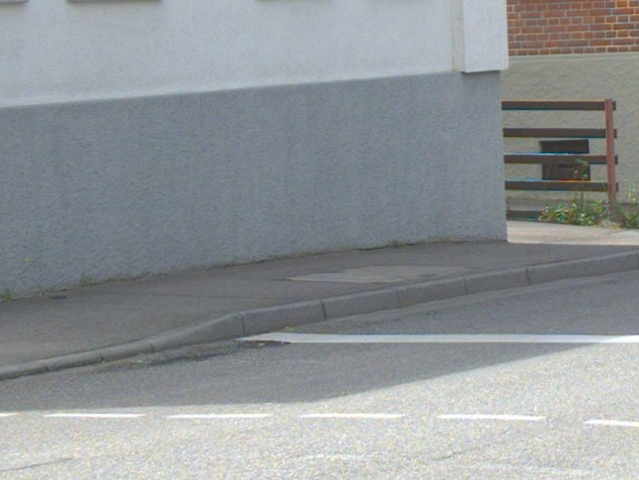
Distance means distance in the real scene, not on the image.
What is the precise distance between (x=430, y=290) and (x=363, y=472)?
893 cm

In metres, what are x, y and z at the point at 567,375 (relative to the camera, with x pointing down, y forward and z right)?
(0.68, 15.36, 1.26)

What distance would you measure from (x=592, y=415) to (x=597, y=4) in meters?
18.6

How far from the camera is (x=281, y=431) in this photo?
13.2 metres

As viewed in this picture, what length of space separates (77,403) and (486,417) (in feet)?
8.69

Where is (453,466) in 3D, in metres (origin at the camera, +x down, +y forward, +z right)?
(0.86, 11.60, 0.51)

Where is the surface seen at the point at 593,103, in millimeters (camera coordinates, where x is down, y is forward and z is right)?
(-1417, 31735, 2880)

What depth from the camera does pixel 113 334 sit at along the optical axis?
1809 cm

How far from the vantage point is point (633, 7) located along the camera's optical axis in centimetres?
3148

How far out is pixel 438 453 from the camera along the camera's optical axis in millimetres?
12165

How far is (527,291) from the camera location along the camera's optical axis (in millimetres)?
21468

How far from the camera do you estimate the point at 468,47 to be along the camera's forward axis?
2506cm

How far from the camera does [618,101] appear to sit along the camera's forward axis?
103 ft

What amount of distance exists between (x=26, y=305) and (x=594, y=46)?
524 inches

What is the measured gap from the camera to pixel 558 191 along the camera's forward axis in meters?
29.0

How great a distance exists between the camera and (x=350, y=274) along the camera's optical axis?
71.1 ft
